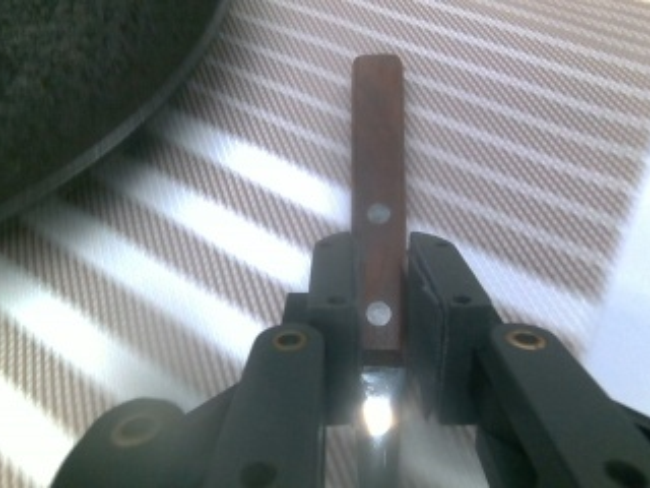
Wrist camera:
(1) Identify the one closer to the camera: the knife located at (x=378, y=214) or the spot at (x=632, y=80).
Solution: knife located at (x=378, y=214)
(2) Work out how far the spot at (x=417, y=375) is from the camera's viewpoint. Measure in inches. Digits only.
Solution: 3.2
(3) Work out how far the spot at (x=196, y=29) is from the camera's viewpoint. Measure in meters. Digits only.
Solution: 0.134
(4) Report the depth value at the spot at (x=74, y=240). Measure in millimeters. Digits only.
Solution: 128
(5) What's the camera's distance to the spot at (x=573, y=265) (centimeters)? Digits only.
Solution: 11.0
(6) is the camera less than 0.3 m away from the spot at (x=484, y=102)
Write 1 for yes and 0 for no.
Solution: 1
